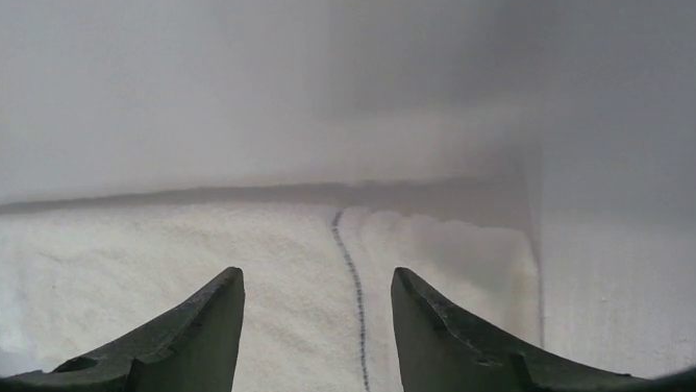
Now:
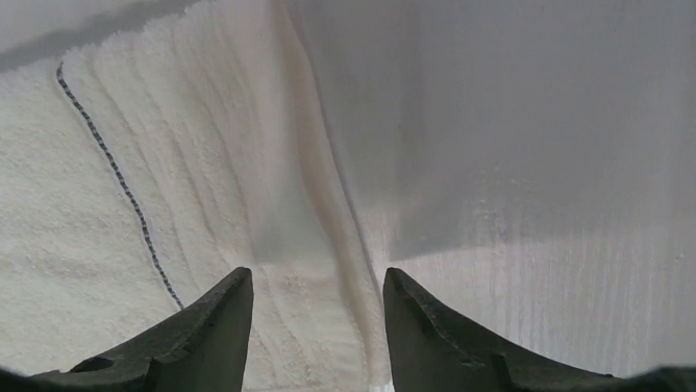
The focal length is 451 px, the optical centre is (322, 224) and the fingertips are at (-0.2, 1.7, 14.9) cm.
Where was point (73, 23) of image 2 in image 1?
[351, 180]
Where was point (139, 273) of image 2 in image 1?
[345, 364]
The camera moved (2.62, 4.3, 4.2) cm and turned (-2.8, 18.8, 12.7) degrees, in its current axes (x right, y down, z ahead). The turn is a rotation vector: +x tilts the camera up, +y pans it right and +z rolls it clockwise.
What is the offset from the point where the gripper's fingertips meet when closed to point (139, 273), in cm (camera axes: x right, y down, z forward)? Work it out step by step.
In image 1: (345, 364)
Lens distortion: small
Corrected for the turn = (345, 364) rotated by (2.8, -18.8, -12.7) degrees = (225, 352)
Disparity in x = 225 − 139 = 86 px
Pixels from centre = 225 − 322 = -97 px
Depth = (focal length × move right − pixels from centre × move ahead) / disparity = (451 × 2.62 − (-97) × 4.2) / 86 = (1181.62 − (-407.4)) / 86 = 1589.02 / 86 = 18.5 cm
Right of the camera = (x − centre x) × depth / focal length = (139 − 322) × 18.5 / 451 = -7.5 cm
Down from the camera = (y − centre y) × depth / focal length = (273 − 224) × 18.5 / 451 = 2.0 cm
Offset = (right, down, depth) − fingertips = (-7.5, 2.0, 18.5) − (-0.2, 1.7, 14.9) = (-7.3, 0.3, 3.6) cm
Would the fingertips close on that exact spot? no
